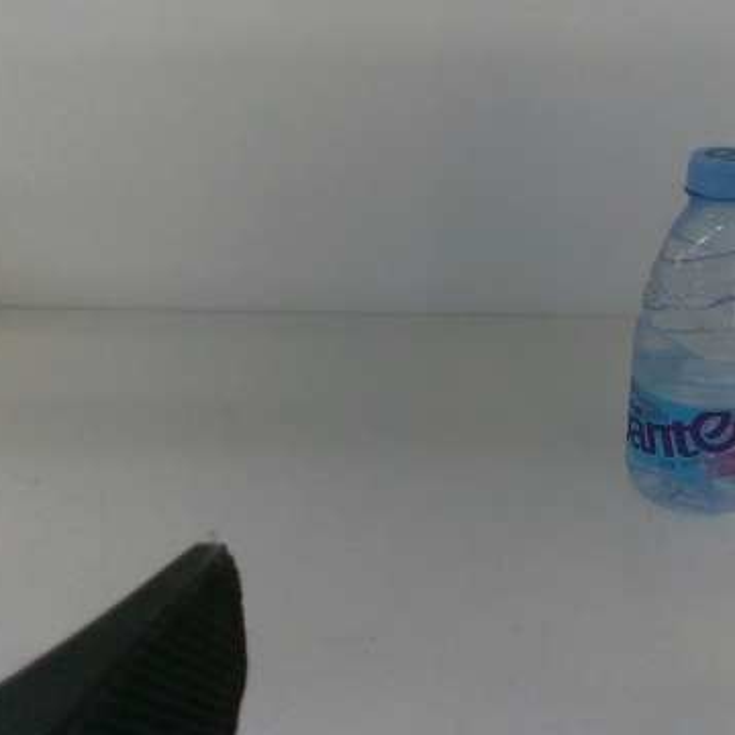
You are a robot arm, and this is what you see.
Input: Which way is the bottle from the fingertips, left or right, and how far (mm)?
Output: Maybe 94 mm right.
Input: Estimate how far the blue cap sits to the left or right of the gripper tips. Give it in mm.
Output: 95 mm right.
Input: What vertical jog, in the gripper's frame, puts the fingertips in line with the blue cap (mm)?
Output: Around 15 mm up, I think.
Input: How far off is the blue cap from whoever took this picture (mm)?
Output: 378 mm.
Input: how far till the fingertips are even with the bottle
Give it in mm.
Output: The bottle is 283 mm ahead.
